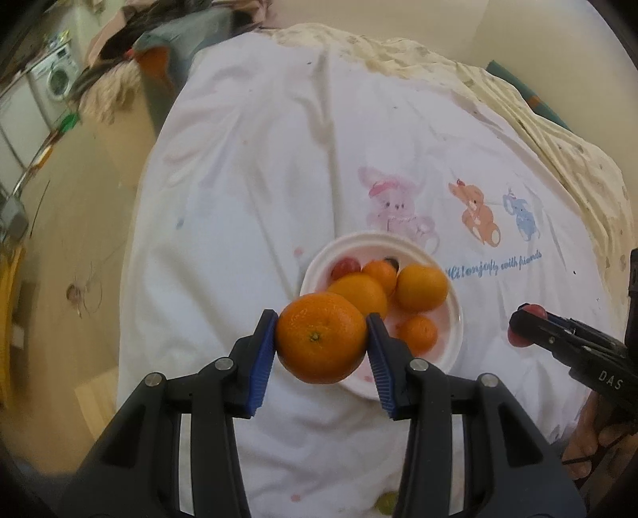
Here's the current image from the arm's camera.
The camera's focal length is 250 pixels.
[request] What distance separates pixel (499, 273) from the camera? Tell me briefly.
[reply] Its depth is about 325 mm.
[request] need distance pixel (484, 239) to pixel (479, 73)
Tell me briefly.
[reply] About 1146 mm.
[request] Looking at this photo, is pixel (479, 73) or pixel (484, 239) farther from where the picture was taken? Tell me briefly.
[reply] Pixel (479, 73) is deeper.
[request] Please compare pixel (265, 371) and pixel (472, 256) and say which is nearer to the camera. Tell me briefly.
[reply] Pixel (265, 371) is closer to the camera.
